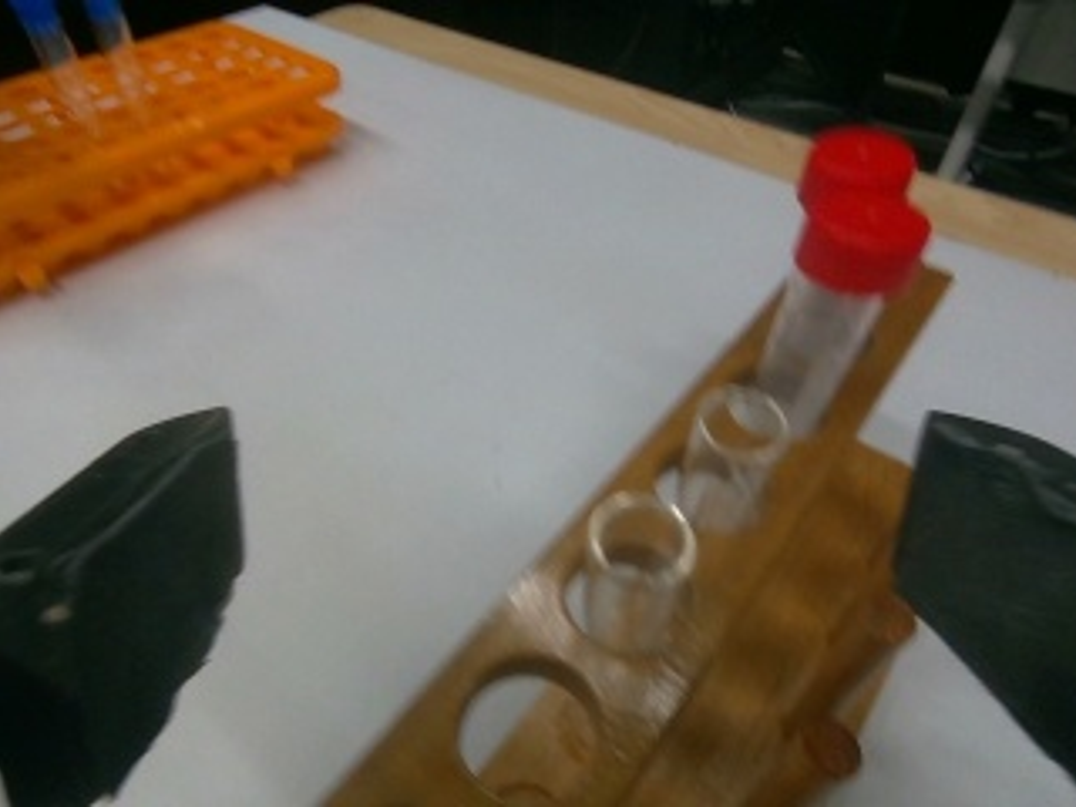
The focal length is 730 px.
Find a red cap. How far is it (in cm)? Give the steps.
Location: (869, 233)
Opposite edges: (804, 224), (919, 260)
Apparent size = sqrt((919 - 804)^2 + (260 - 224)^2) = 121 px
Real size: about 2.0 cm
Depth = focal length * real size / apparent size = 730 * 2.0 / 121 = 12.1 cm
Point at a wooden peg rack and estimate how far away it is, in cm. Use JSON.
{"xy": [714, 721], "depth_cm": 18.2}
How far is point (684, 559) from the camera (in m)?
0.105
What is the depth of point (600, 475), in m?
0.255
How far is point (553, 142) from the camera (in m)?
0.430
